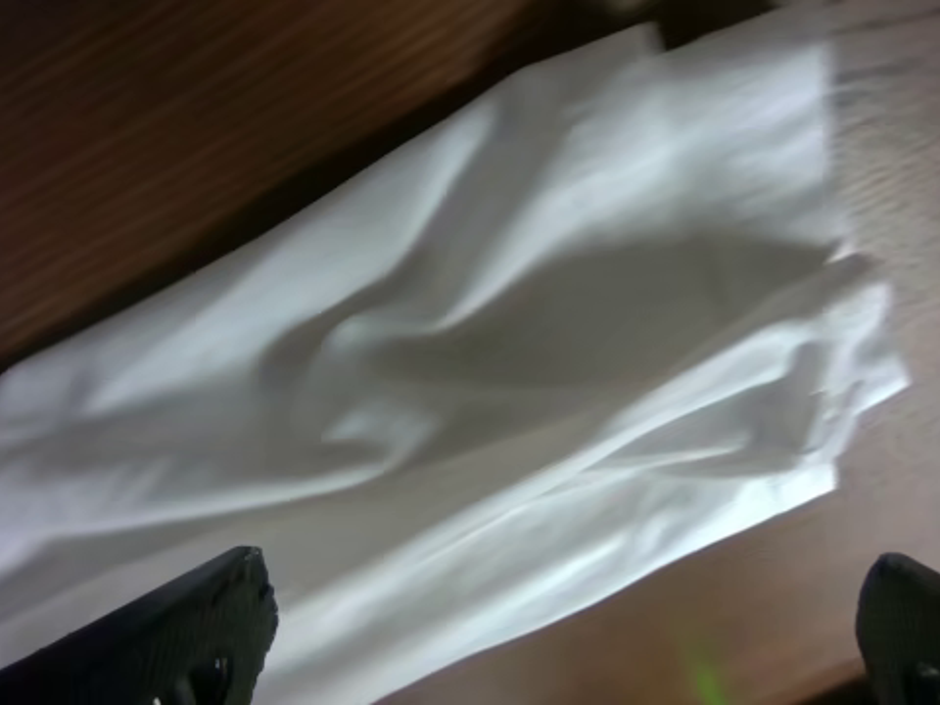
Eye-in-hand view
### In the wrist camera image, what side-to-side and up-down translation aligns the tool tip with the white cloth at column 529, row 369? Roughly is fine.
left 1cm, up 0cm

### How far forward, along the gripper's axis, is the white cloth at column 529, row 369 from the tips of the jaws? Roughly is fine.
7cm

